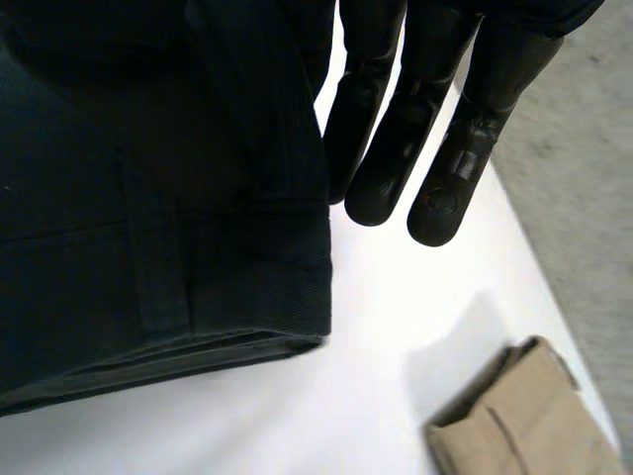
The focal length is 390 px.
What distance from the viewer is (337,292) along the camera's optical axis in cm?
27.6

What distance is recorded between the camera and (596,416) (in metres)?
0.53

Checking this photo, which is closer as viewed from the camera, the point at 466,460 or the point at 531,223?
the point at 466,460

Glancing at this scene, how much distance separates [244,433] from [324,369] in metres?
0.07

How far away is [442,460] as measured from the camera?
0.861 feet

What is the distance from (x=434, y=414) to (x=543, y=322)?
0.31 metres

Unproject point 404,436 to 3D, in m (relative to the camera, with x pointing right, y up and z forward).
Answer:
(0.063, -0.141, 0.269)

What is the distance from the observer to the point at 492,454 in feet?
0.84

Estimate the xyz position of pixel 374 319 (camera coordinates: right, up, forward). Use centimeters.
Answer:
(4.6, -6.3, 29.1)

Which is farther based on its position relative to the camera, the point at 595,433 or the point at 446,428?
the point at 595,433

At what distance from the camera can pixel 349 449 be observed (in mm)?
235

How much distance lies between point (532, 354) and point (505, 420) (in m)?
0.08

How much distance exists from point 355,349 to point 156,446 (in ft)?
0.46

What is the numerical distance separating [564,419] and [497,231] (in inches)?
10.12

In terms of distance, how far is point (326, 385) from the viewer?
0.793 feet

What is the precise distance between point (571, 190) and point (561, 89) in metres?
0.14

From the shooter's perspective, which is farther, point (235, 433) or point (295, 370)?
point (295, 370)

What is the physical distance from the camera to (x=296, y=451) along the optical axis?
213 millimetres

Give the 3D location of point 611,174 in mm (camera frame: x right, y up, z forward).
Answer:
(395, 79, 510)

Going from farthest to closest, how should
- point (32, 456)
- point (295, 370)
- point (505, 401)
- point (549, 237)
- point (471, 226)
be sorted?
point (549, 237), point (471, 226), point (505, 401), point (295, 370), point (32, 456)

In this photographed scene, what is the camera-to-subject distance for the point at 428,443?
28.2 cm

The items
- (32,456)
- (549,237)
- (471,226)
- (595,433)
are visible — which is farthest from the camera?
(549,237)

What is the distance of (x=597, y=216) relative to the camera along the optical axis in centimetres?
52.8
